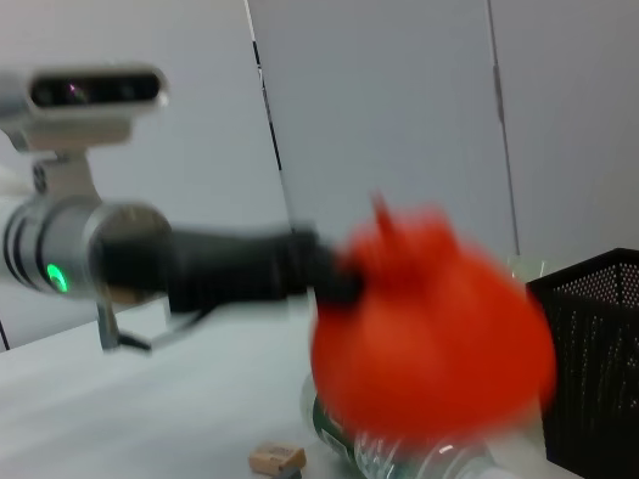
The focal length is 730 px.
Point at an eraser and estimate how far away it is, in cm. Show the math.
Position in the image: (278, 457)
Edges: (248, 459), (306, 459)
Apparent size = 306 - 248 = 58 px
Physical size: about 3.8 cm
Depth = focal length * physical size / apparent size = 730 * 3.8 / 58 = 47.8 cm
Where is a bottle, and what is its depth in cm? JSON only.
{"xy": [425, 475], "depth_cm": 37.7}
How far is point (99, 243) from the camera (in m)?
0.403
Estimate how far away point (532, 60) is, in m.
0.593
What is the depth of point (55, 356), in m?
0.820
